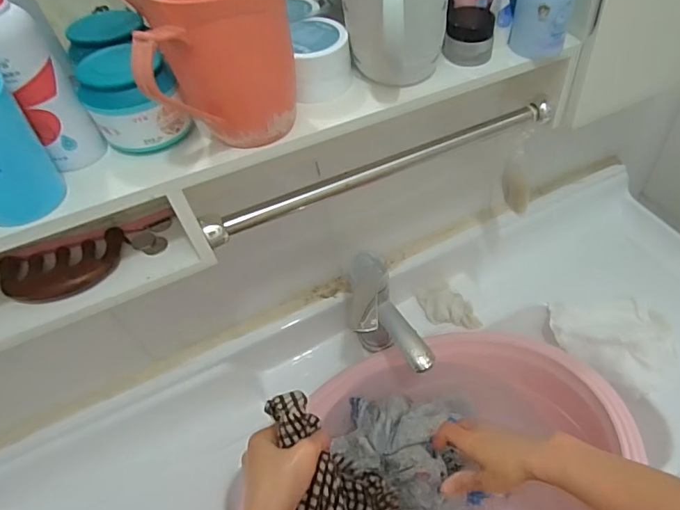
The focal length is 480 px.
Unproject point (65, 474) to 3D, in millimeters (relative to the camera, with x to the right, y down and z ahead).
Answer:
(-319, 261, 632)

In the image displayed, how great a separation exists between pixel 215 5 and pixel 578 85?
1.174 feet

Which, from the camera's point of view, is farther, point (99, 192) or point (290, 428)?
point (290, 428)

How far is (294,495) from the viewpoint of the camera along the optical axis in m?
0.41

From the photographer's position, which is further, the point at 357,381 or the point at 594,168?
the point at 594,168

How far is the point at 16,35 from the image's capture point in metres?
0.33

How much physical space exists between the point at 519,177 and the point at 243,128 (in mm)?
344

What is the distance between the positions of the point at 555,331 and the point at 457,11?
462 millimetres

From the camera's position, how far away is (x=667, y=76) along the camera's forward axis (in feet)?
1.74

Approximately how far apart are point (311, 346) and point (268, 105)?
41.0cm

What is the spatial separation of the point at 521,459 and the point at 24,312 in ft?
1.40

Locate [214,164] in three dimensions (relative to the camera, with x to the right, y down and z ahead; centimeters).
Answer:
(-8.8, -6.5, 37.1)

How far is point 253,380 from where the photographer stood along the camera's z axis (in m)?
0.68

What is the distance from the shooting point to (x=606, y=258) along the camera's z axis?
0.76 meters

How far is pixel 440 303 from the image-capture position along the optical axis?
0.71m

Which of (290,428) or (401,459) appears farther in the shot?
(401,459)

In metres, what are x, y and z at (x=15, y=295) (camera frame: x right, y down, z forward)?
(-0.247, 0.032, 0.423)

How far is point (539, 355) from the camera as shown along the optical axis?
57.9 cm

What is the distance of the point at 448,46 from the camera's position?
430mm

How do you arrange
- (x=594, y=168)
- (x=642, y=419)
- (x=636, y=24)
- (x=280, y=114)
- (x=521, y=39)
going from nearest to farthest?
(x=280, y=114) < (x=521, y=39) < (x=636, y=24) < (x=642, y=419) < (x=594, y=168)

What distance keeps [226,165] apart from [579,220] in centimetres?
66.2

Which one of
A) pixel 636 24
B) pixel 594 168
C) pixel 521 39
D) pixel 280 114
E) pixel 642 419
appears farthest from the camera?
pixel 594 168

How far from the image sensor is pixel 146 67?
285 mm
